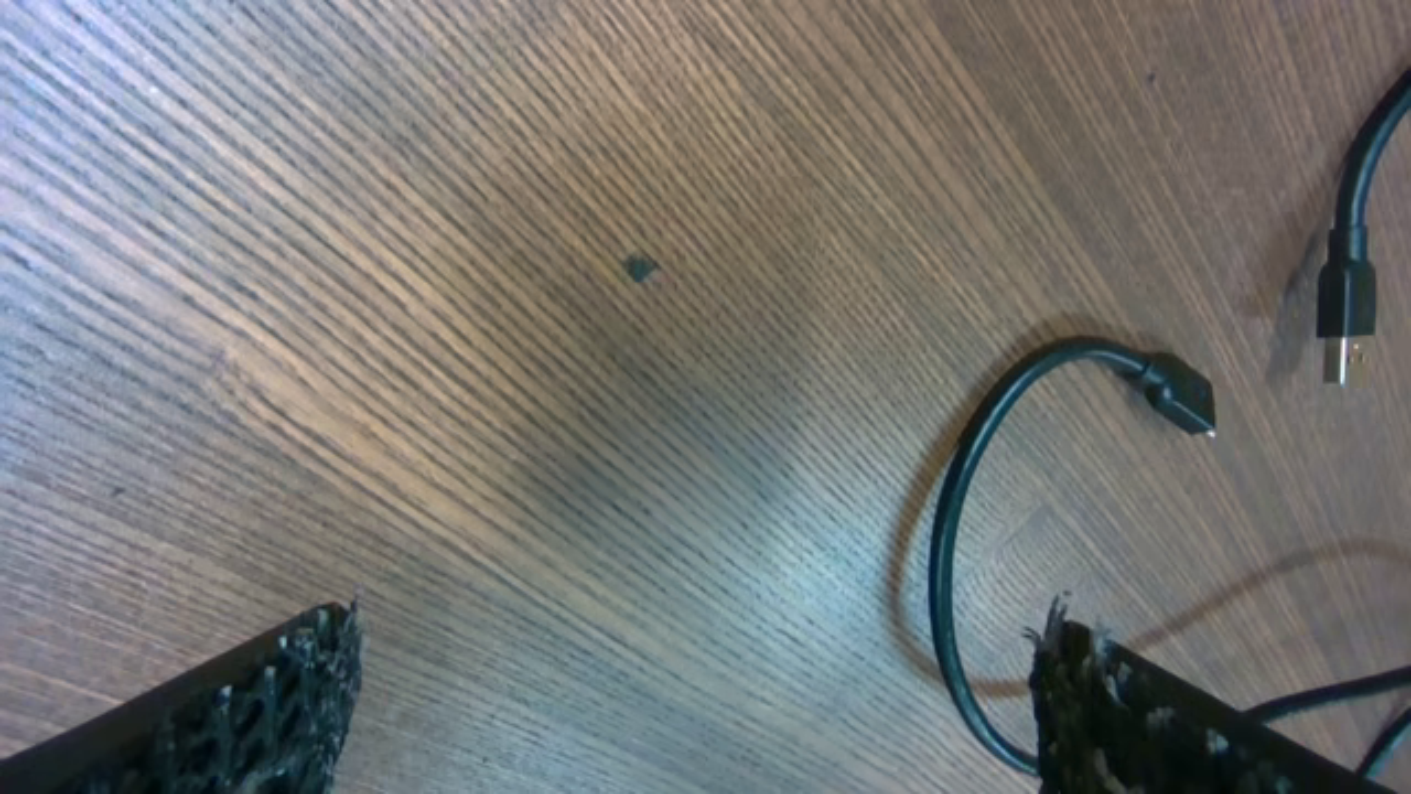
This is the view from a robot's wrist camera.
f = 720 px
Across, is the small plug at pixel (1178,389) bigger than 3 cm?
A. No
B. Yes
A
